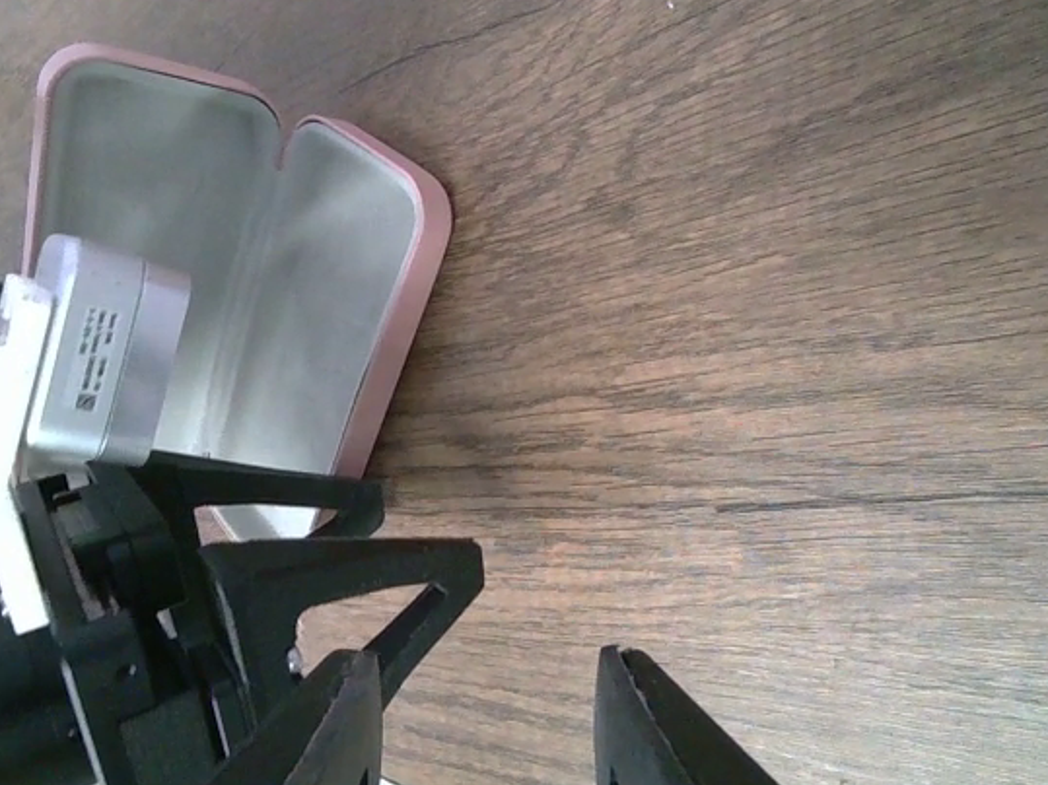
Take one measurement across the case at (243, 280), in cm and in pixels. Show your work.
True span ≈ 12.0 cm
Edge pixels: (29, 204), (410, 340)
Span in the image = sqrt((410 - 29)^2 + (340 - 204)^2) = 405 px
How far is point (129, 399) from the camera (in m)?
0.15
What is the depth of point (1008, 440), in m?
0.14
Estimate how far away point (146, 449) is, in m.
0.16
